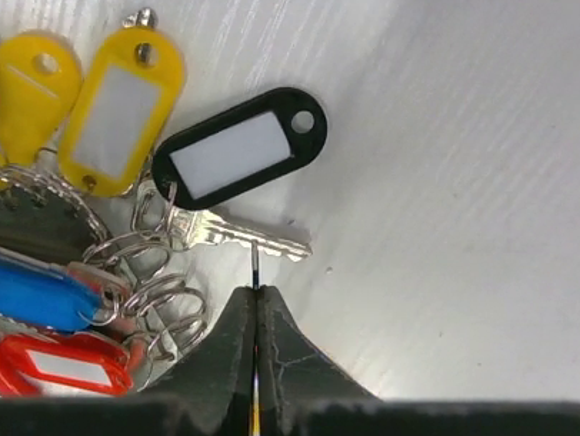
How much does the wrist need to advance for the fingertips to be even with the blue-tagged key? 0.7 cm
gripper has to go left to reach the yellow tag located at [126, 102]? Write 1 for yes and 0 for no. 1
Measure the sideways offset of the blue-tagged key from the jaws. Left by 6.3 cm
